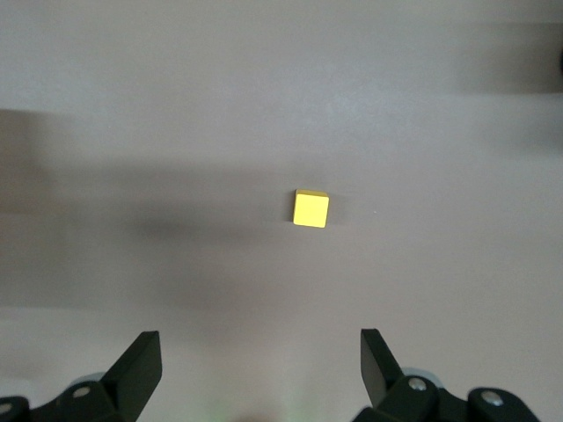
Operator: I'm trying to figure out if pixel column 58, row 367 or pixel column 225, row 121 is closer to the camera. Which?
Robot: pixel column 225, row 121
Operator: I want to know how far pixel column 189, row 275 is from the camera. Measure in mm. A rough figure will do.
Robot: 602 millimeters
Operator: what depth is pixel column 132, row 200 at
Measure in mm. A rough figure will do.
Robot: 574 millimeters
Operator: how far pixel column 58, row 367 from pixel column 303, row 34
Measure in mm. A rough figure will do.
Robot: 747 millimeters
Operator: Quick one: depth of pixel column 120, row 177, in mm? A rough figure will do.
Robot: 565 millimeters
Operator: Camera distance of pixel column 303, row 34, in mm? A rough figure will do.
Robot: 510 millimeters
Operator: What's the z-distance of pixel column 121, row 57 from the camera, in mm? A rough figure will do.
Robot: 522 millimeters
